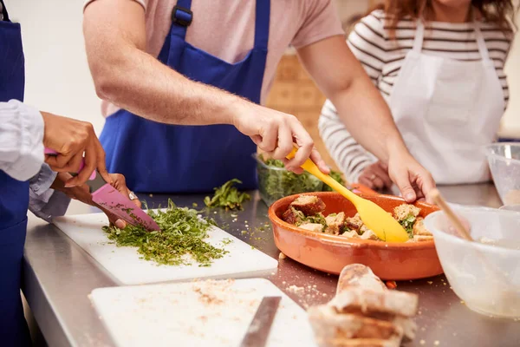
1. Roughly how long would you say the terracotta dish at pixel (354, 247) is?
0.25 m
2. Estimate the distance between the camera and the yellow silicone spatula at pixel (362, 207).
1.35 m
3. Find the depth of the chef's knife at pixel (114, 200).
1.38 m
